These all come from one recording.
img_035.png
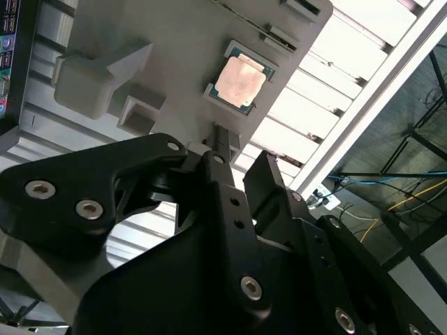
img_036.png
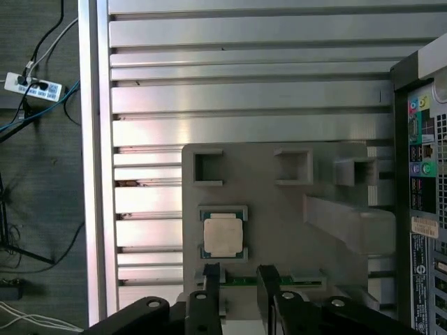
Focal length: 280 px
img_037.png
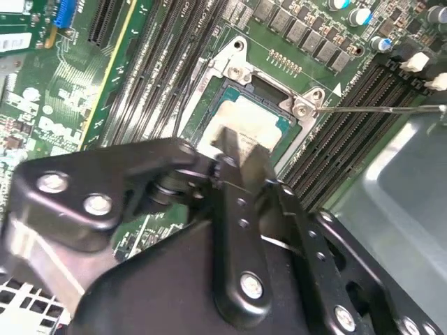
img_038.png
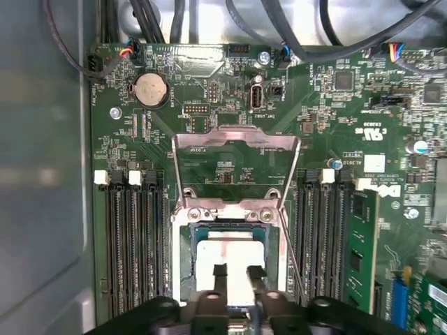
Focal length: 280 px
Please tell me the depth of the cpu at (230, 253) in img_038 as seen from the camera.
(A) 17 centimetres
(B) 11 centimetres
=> A
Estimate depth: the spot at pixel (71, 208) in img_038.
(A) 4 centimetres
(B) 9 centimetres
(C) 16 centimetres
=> C
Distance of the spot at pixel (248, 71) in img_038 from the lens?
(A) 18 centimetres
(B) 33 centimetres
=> A
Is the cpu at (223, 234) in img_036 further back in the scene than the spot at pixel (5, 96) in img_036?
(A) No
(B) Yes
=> A
